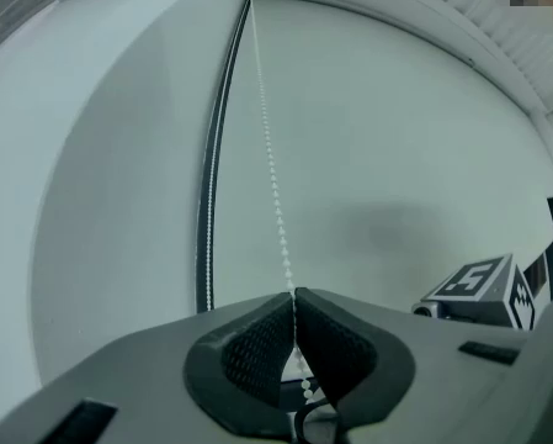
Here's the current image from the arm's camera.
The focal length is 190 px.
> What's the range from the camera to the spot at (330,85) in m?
Depth: 0.36 m.
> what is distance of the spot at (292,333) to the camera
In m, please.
Roughly 0.10 m from the viewpoint.
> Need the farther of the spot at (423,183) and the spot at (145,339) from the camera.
Farther: the spot at (423,183)
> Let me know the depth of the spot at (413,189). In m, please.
0.31 m, roughly.
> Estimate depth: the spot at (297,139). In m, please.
0.31 m or so.
